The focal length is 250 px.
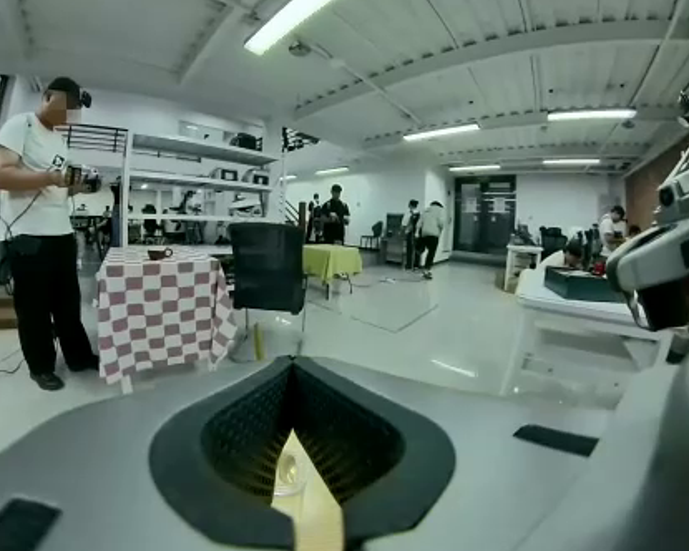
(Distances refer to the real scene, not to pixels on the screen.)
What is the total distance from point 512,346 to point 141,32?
4.808 meters

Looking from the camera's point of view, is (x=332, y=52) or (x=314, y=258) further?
(x=314, y=258)

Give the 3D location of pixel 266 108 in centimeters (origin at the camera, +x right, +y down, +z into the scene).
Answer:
(-112.5, -258.5, 321.7)

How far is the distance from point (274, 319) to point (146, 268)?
1632 mm

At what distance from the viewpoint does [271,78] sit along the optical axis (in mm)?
2645

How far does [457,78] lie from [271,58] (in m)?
2.409

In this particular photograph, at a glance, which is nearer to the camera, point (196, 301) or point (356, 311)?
point (196, 301)

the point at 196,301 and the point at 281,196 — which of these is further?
the point at 281,196

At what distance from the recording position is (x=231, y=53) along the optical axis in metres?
1.990

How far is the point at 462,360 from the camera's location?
79.96 inches

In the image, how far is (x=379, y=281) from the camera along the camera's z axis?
4.643 meters

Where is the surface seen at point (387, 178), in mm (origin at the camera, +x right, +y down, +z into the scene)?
(1092, -2288, 5789)

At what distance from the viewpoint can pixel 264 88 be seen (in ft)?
9.439

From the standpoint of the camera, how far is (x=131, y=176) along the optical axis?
1.762 meters

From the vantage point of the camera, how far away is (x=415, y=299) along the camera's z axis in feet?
12.097

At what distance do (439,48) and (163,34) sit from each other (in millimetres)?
2984

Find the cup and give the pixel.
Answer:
[284, 473]

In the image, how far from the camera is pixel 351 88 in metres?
2.977
